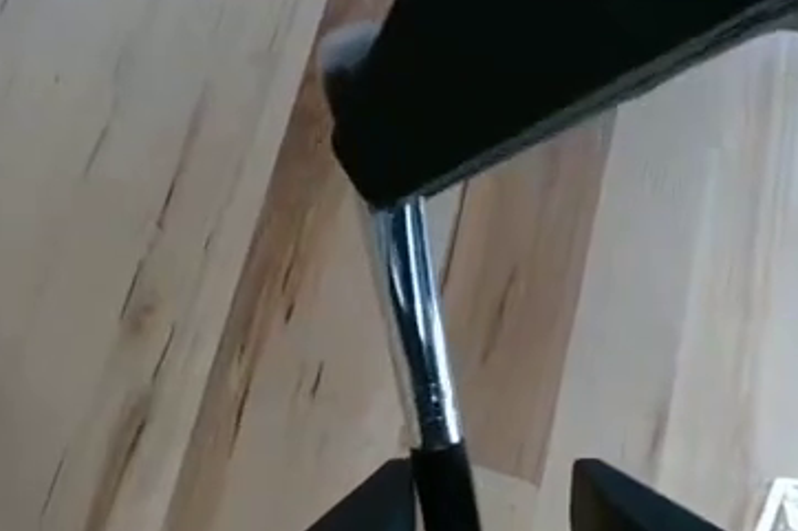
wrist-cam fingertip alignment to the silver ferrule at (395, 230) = 1.6 cm left, then 4.0 cm up
